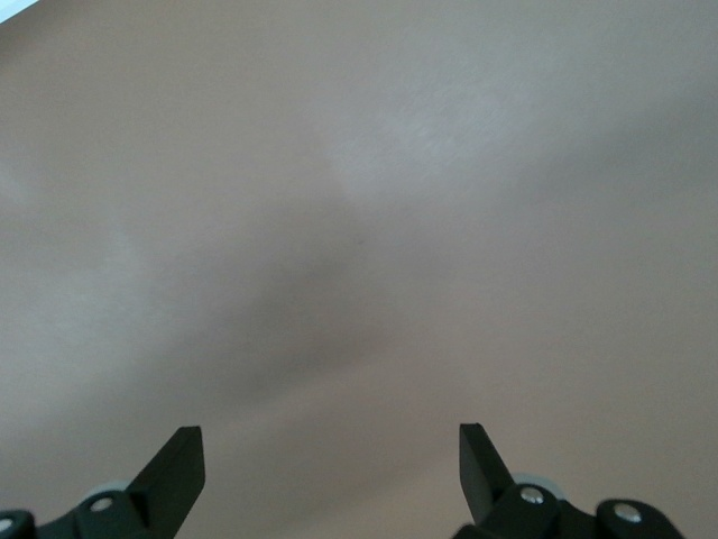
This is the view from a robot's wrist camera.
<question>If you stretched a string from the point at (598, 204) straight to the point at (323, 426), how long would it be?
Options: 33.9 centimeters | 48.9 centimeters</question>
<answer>33.9 centimeters</answer>
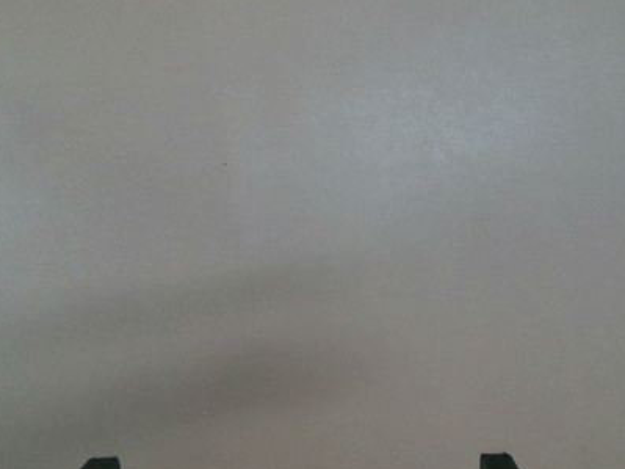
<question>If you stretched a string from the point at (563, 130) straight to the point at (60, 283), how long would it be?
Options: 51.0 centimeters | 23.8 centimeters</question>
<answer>51.0 centimeters</answer>
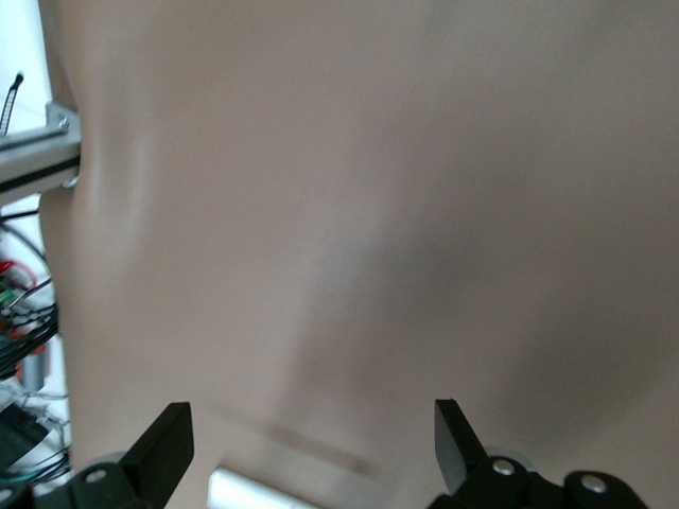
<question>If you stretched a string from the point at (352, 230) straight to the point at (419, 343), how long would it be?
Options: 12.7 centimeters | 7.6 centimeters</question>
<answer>12.7 centimeters</answer>
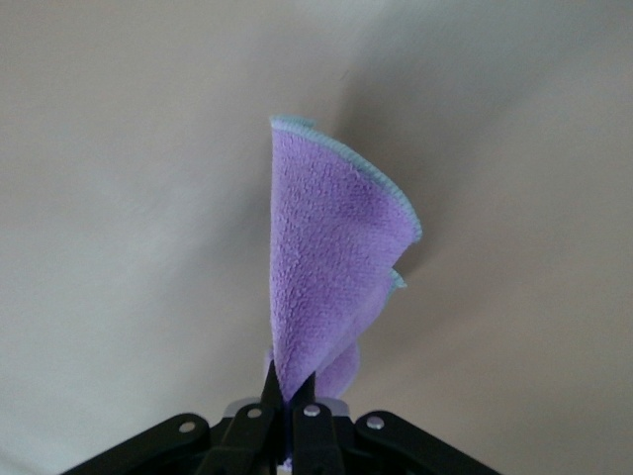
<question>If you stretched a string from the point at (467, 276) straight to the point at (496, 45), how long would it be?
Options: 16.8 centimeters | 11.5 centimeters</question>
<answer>16.8 centimeters</answer>
